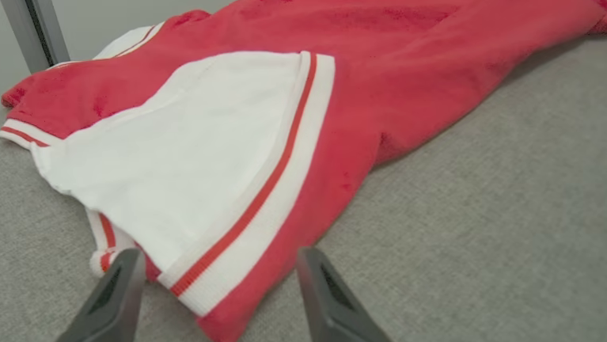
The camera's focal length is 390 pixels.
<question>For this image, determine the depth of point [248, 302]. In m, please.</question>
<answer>Roughly 0.11 meters.</answer>
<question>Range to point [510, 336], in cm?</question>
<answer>It's about 13 centimeters away.</answer>
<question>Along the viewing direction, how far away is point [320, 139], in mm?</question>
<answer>Roughly 168 millimeters from the viewpoint.</answer>
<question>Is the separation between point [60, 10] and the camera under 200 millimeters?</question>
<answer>nope</answer>
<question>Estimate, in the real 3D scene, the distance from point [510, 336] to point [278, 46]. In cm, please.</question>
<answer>~22 centimeters</answer>
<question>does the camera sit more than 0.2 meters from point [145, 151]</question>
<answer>nope</answer>
